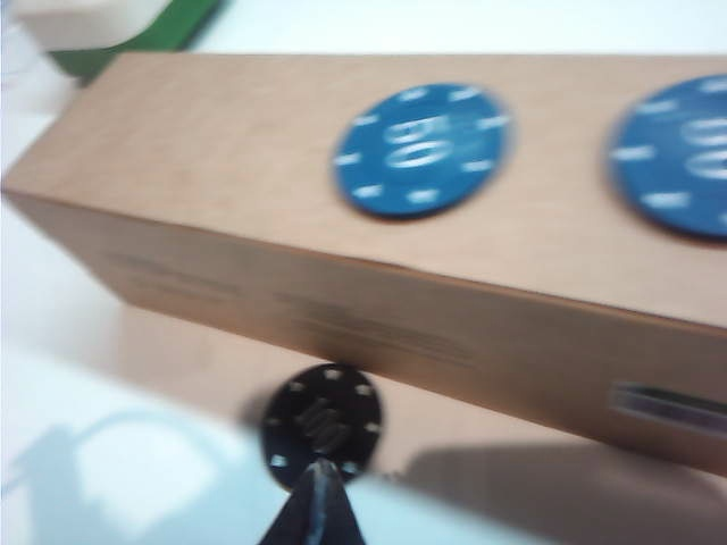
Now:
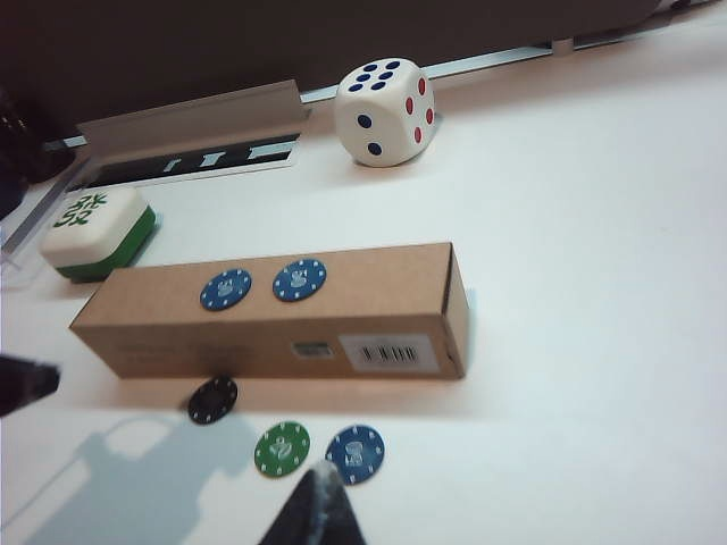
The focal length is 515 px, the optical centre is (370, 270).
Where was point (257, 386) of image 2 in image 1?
[443, 421]
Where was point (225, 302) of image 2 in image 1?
[417, 197]
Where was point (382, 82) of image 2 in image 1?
out of view
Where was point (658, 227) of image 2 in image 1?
out of view
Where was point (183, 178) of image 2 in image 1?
out of view
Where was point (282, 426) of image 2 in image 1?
out of view
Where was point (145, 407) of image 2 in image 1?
[169, 390]
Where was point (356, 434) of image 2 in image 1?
out of view
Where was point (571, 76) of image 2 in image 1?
out of view
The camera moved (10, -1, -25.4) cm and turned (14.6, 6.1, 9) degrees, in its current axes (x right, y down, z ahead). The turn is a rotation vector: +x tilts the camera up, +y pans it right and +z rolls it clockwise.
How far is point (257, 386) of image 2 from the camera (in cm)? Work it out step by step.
Match in image 1: (443, 421)
Lens distortion: small
Corrected for the turn = (443, 421) rotated by (-14.6, -6.1, -9) degrees = (429, 564)
Parallax in y = 564 − 386 = 178 px
Pixels from centre = 564 − 270 = 294 px
Depth = (focal length × move down − pixels from centre × move ahead) ÷ parallax = (515 × (-1) − 294 × (-25.4)) ÷ 178 = (-515 − (-7467.6)) ÷ 178 = 6952.6 ÷ 178 = 39.1 cm
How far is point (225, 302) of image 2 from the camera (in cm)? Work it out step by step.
Match in image 1: (417, 197)
Lens distortion: small
Corrected for the turn = (417, 197) rotated by (-14.6, -6.1, -9) degrees = (360, 326)
Parallax in x = 360 − 225 = 135 px
Pixels from centre = 360 − 370 = -10 px
Depth = (focal length × move right − pixels from centre × move ahead) ÷ parallax = (515 × 10 − (-10) × (-25.4)) ÷ 135 = (5150 − 254) ÷ 135 = 4896 ÷ 135 = 36.3 cm
